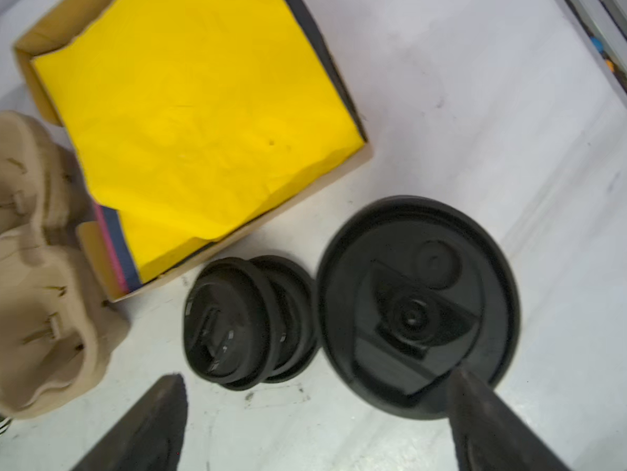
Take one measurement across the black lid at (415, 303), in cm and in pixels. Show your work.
Physical size ~ 8.2 cm
Edge pixels: (330, 360), (499, 249)
Size in the image = sqrt((499 - 330)**2 + (360 - 249)**2) = 202 px
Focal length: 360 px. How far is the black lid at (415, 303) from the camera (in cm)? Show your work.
Depth = focal length * physical size / size in the image = 360 * 8.2 / 202 = 14.6 cm
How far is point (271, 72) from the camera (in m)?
0.252
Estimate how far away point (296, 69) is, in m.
0.246
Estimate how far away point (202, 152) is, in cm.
25.6
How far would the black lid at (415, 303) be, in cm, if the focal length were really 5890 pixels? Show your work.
Depth = focal length * physical size / size in the image = 5890 * 8.2 / 202 = 239.1 cm
